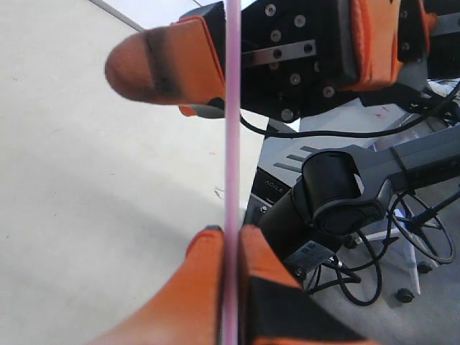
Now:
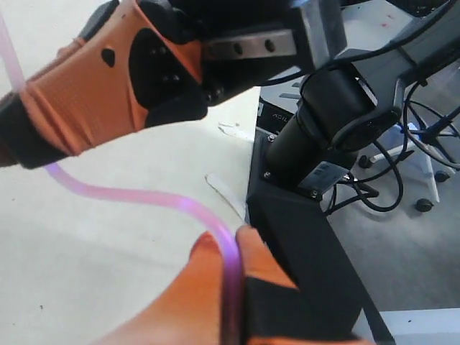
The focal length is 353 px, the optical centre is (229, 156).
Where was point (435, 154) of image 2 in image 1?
[419, 244]
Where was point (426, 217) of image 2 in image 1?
[406, 308]
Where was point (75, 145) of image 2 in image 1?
moved
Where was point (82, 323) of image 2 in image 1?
out of view
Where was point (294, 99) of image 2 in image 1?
[287, 170]
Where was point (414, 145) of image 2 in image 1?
[399, 232]
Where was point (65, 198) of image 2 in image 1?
[57, 241]
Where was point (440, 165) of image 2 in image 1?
[423, 256]
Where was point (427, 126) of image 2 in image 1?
[413, 215]
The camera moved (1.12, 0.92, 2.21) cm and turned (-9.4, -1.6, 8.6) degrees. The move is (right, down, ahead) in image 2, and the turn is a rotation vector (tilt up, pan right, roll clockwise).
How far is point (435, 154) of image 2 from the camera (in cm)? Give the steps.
Match in image 1: (419, 244)
Lens distortion: small
Corrected for the turn = (419, 244) rotated by (9.4, 1.6, -8.6) degrees = (435, 156)
Disparity in y = 156 − 154 = 2 px, too small to triangulate
Depth by eye ≈ 270.5 cm
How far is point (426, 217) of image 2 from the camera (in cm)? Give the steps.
Match in image 1: (406, 308)
Lens distortion: small
Corrected for the turn = (406, 308) rotated by (9.4, 1.6, -8.6) degrees = (425, 218)
Disparity in x = 425 − 426 = -1 px, too small to triangulate
Depth by eye ≈ 251.5 cm
